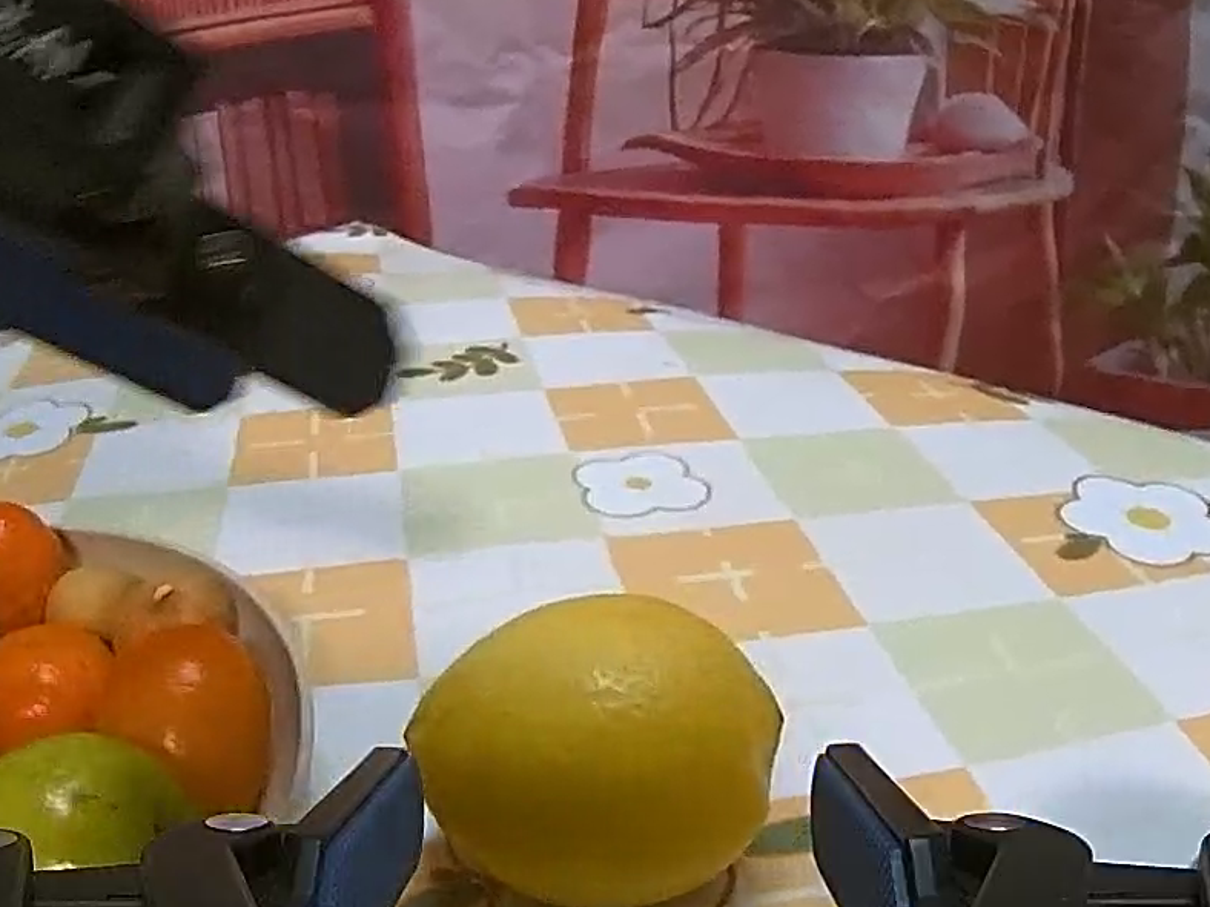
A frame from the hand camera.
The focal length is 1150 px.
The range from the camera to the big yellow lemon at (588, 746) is 0.174 metres.
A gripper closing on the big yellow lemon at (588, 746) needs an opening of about 0.059 metres.
